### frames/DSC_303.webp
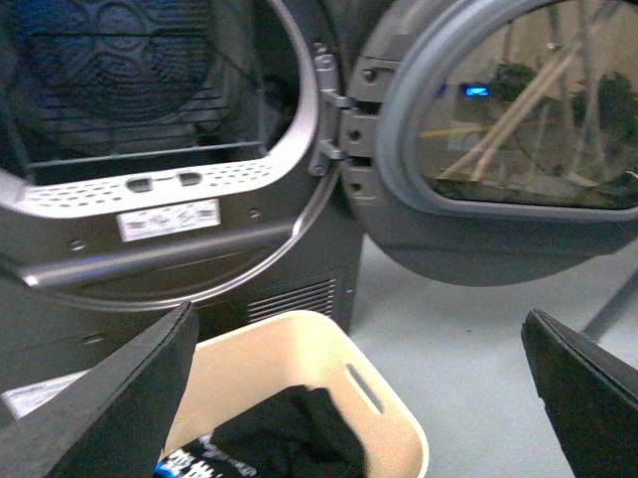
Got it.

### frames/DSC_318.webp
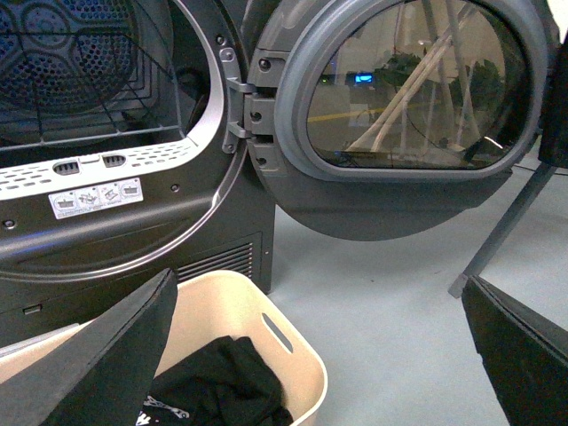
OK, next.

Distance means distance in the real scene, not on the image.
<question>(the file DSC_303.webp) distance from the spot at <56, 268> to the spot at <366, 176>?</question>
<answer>The distance is about 37.1 cm.</answer>
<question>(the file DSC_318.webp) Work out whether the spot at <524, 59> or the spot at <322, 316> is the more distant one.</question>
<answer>The spot at <322, 316> is more distant.</answer>
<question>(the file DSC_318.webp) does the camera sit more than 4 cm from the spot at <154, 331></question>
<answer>Yes</answer>
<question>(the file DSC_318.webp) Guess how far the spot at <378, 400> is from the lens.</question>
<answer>The camera is 57.3 cm from the spot at <378, 400>.</answer>
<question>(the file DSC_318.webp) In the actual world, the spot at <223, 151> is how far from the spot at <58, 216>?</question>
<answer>It's about 24.8 cm.</answer>
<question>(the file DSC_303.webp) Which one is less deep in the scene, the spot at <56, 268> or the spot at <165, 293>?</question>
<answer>The spot at <56, 268> is closest.</answer>
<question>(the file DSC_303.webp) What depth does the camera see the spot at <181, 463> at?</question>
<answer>I'd estimate 45.1 cm.</answer>
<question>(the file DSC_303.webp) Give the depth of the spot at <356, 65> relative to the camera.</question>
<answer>42.7 cm, roughly.</answer>
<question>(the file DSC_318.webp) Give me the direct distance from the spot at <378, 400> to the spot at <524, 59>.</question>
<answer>Looks like 56.0 cm.</answer>
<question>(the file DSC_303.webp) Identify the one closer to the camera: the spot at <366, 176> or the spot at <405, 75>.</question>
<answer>The spot at <405, 75>, I think.</answer>
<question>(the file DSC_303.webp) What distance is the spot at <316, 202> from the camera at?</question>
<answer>Depth: 56.0 cm.</answer>
